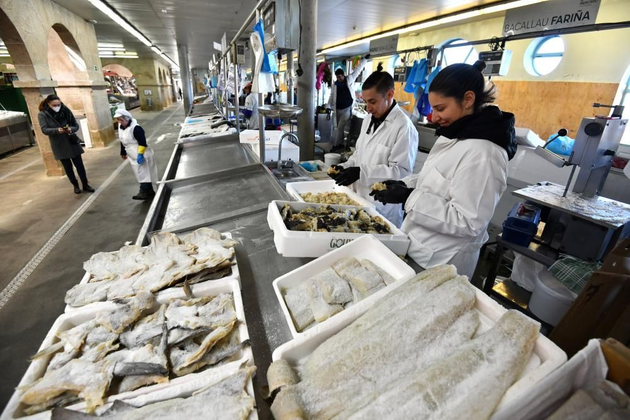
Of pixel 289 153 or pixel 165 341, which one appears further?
pixel 289 153

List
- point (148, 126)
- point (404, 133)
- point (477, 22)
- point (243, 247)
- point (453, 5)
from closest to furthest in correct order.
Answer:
point (243, 247) → point (404, 133) → point (453, 5) → point (477, 22) → point (148, 126)

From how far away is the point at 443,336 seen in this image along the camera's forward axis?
85 cm

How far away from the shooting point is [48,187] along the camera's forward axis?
6.90 m

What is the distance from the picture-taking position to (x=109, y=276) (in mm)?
1430

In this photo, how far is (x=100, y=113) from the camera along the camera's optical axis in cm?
1085

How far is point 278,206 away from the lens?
1.82 m

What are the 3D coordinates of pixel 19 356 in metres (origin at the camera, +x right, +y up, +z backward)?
(-2.59, -1.29, -2.63)

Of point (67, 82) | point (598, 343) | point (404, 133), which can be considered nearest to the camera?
point (598, 343)

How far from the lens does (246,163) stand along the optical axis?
412 centimetres

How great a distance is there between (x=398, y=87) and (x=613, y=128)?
10473 mm

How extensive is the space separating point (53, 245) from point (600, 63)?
981cm

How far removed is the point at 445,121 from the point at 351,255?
102 cm

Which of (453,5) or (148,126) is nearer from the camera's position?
(453,5)

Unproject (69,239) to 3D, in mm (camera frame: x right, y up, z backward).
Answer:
(-3828, -462, -4676)

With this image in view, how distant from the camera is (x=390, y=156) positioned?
2.83 m

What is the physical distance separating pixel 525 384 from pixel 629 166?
2.69m

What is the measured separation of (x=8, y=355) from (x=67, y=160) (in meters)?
5.14

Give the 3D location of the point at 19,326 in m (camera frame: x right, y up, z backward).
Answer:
(-2.92, -1.15, -2.97)

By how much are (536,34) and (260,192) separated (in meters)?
4.42

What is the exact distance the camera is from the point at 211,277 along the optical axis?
54.4 inches

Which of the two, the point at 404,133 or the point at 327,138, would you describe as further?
the point at 327,138

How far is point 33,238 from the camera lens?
184 inches
